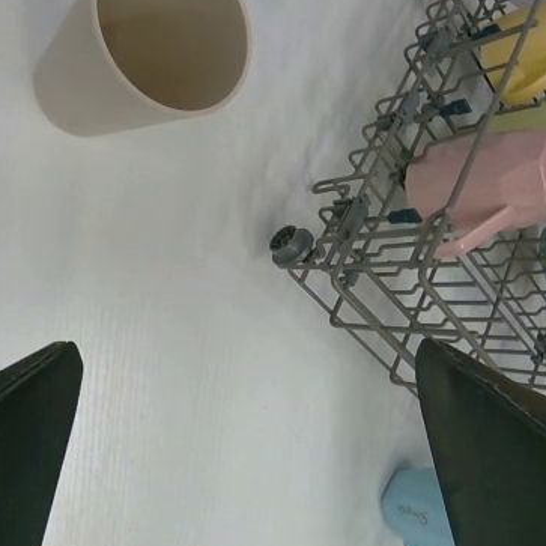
Moving the pink cup toward the beige tumbler: is that a move to the left or to the right in this view?
Left.
For reaching the beige tumbler, does the pink cup go up or down in the picture?
Up.
Moving the gripper 0.2m ahead, are its fingertips carried past the beige tumbler? Reply YES or NO.
NO.
